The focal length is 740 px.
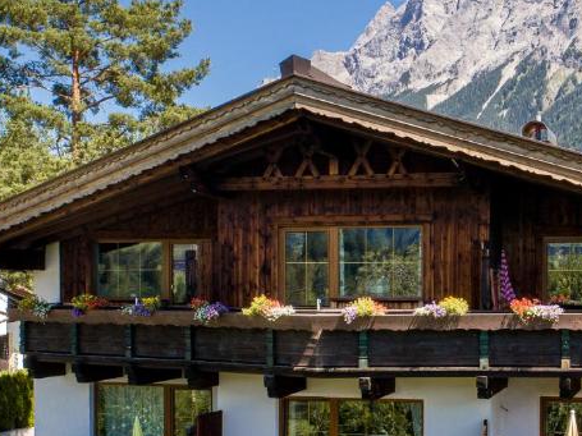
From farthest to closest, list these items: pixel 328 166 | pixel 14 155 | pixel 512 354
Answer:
pixel 14 155 → pixel 328 166 → pixel 512 354

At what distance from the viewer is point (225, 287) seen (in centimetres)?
1415

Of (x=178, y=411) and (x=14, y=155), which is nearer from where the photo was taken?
(x=178, y=411)

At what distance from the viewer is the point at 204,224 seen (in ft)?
50.4

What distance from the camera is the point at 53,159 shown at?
3100cm

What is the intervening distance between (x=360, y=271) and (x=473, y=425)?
11.2 feet

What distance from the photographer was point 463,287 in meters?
12.6

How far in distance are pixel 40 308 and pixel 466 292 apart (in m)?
8.46

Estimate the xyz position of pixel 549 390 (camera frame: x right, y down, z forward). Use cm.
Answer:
(460, 308, 1253)

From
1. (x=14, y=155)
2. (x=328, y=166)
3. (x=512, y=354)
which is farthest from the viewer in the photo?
(x=14, y=155)

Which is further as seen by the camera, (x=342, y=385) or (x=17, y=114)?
(x=17, y=114)

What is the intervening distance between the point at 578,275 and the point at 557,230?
2.92 feet

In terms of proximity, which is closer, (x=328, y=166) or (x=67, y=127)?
(x=328, y=166)

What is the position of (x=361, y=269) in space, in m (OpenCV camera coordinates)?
(1.27, 0.92, 13.35)

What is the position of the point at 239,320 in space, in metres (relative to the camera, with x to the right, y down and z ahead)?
(-0.83, 1.76, 12.90)

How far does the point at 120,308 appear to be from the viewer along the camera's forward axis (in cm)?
1510

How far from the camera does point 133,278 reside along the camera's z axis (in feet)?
52.3

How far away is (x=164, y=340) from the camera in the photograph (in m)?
14.1

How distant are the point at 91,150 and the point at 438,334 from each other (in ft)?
76.8

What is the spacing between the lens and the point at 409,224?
13.1 meters

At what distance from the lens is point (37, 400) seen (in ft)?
55.5

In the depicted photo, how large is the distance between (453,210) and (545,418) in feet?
13.5

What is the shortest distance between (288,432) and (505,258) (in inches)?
203
